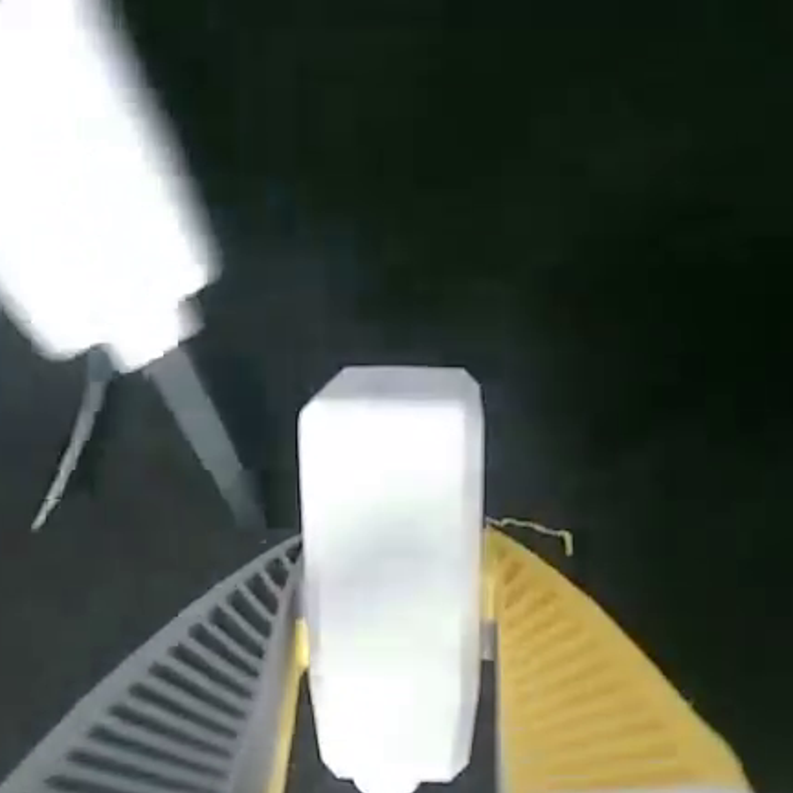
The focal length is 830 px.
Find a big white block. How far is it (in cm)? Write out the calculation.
Pixel: (390, 439)
Edges: (303, 583), (478, 583)
Span in the image = 478 − 303 = 175 px
True span ≈ 2.4 cm
Distance = focal length × true span / span in the image = 830 × 2.4 / 175 = 11.4 cm
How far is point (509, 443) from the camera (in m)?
0.173
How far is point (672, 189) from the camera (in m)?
0.151
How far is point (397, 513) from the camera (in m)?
0.108
